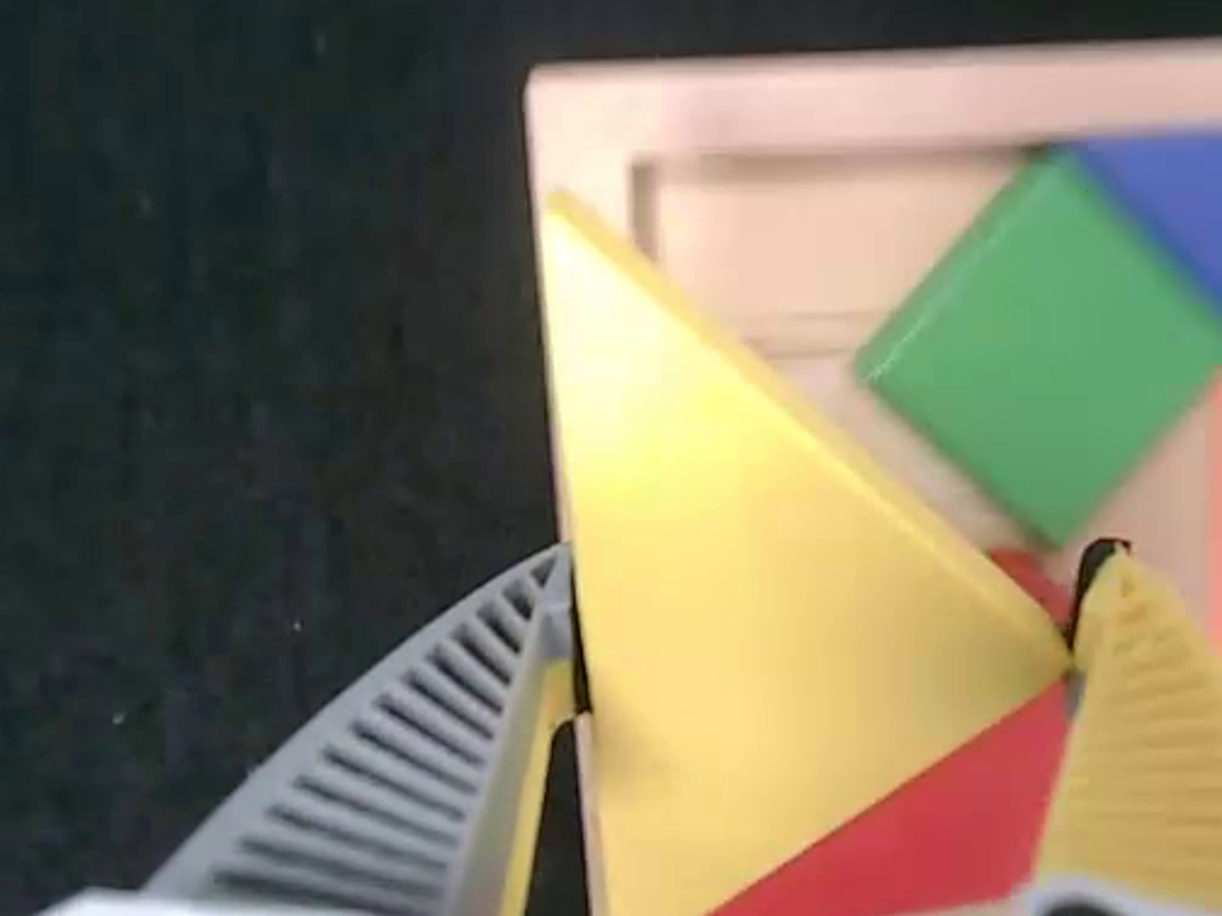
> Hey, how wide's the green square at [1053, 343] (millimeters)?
34 mm wide.
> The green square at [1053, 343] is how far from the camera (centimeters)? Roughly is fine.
The depth is 13 cm.
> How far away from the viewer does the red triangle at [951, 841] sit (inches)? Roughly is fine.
Approximately 6 in.
